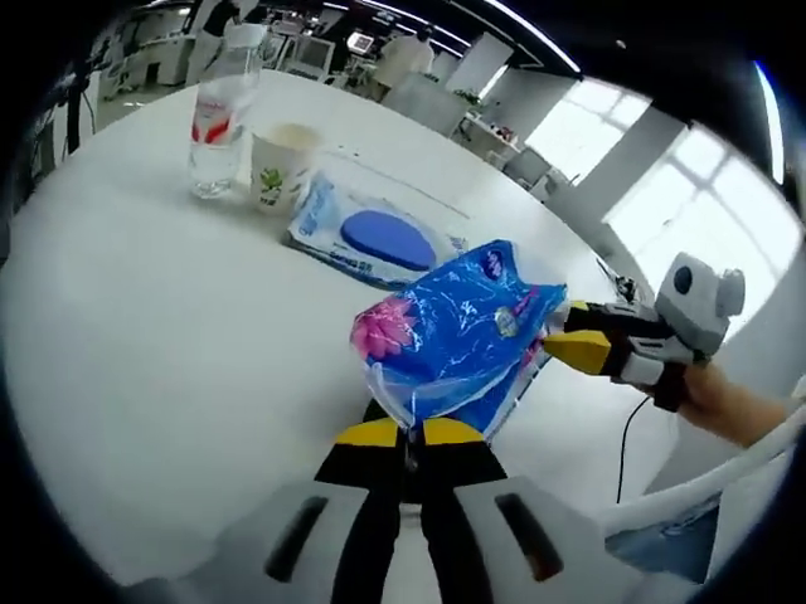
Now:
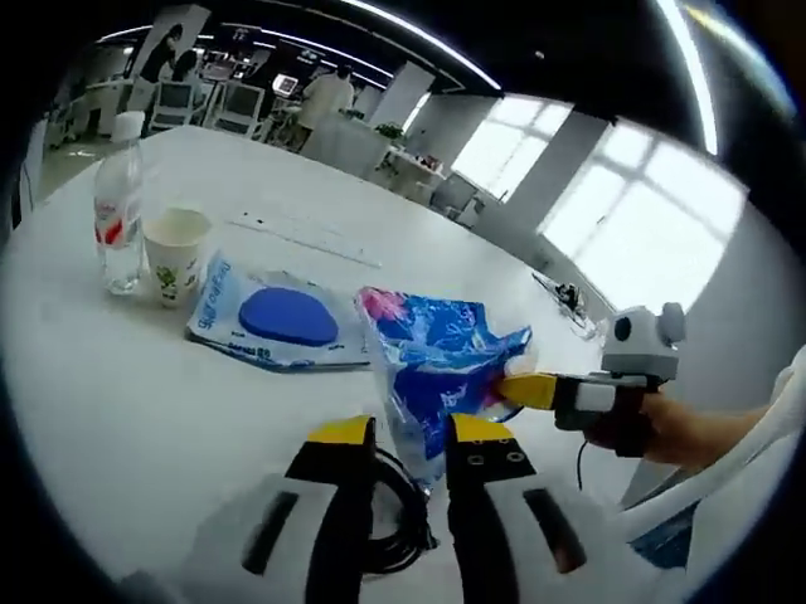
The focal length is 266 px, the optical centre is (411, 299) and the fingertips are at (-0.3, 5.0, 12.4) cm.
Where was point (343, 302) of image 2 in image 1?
[439, 237]
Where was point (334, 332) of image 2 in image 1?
[432, 260]
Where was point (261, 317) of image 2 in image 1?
[363, 234]
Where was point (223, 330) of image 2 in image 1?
[325, 240]
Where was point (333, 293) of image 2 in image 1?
[429, 227]
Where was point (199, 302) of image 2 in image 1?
[301, 211]
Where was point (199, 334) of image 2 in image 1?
[300, 239]
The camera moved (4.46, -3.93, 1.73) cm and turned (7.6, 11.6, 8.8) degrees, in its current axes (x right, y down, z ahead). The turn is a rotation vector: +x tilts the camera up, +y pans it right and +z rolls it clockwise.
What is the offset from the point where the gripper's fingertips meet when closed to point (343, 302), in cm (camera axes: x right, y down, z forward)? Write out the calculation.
In image 1: (439, 237)
Lens distortion: too large to triangulate
Estimated depth ≈ 32.9 cm
Right of the camera ≈ -8.6 cm
Down from the camera ≈ 0.4 cm
From the fingertips = (right, down, depth) - fingertips = (-8.6, 0.4, 32.9) - (-0.3, 5.0, 12.4) = (-8.3, -4.6, 20.5) cm
Between the fingers? no
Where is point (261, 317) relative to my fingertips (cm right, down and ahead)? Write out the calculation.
In image 1: (363, 234)
Lens distortion: too large to triangulate
Estimated depth ≈ 24.2 cm
Right of the camera ≈ -15.4 cm
Down from the camera ≈ 1.9 cm
From the fingertips = (right, down, depth) - fingertips = (-15.4, 1.9, 24.2) - (-0.3, 5.0, 12.4) = (-15.1, -3.1, 11.8) cm
Between the fingers? no
